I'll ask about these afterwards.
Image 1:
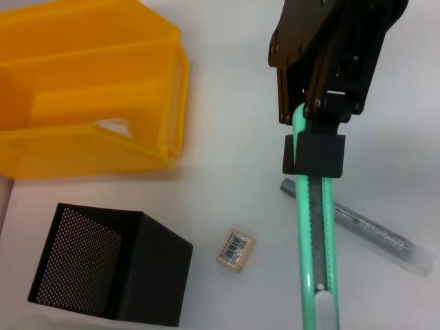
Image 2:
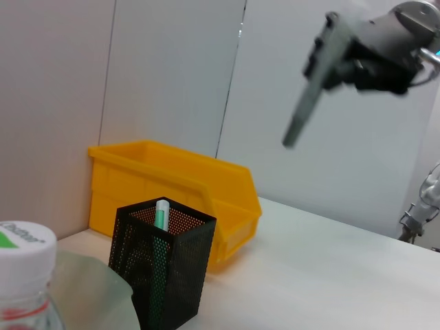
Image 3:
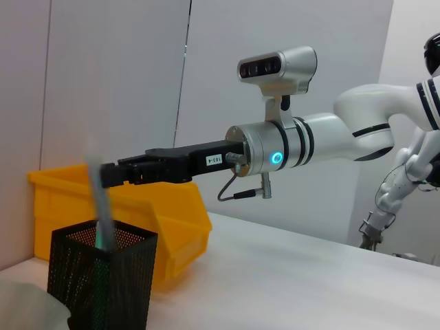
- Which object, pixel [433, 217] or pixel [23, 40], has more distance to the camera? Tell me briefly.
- Of the two, pixel [433, 217] and pixel [23, 40], the farther is pixel [433, 217].
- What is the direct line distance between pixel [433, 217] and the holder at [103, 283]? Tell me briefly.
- The distance separating pixel [433, 217] and the holder at [103, 283] is roughly 94.7 in.
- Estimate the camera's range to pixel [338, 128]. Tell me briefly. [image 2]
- The depth of pixel [338, 128] is 33.4 in.
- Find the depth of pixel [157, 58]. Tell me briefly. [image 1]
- The z-distance from the camera to pixel [157, 58] is 17.0 in.
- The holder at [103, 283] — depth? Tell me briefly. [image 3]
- Looking through the camera, the holder at [103, 283] is about 14.3 in away.
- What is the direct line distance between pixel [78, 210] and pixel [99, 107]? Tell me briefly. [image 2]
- The 3D distance between pixel [78, 210] and pixel [99, 107] comes to 5.6 in.
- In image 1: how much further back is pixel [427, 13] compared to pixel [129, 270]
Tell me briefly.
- From the viewpoint, pixel [427, 13] is farther than pixel [129, 270] by approximately 5.2 in.
